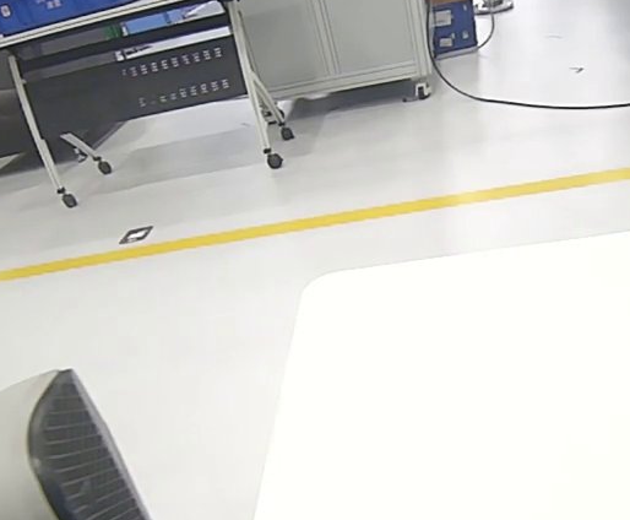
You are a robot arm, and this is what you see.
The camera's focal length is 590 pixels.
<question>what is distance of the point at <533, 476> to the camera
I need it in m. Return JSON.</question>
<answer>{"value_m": 0.31}</answer>
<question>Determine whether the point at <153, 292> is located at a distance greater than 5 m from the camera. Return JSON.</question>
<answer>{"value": false}</answer>
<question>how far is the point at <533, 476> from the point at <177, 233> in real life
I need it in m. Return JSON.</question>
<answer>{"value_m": 2.34}</answer>
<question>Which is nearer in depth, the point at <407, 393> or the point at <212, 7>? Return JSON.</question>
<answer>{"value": "point at <407, 393>"}</answer>
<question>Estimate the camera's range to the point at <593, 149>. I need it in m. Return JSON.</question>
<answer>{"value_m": 2.30}</answer>
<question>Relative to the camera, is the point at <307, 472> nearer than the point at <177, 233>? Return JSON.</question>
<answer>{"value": true}</answer>
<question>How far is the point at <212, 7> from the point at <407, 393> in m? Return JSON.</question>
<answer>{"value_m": 2.84}</answer>
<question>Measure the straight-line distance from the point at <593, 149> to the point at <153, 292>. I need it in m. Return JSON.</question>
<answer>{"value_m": 1.74}</answer>
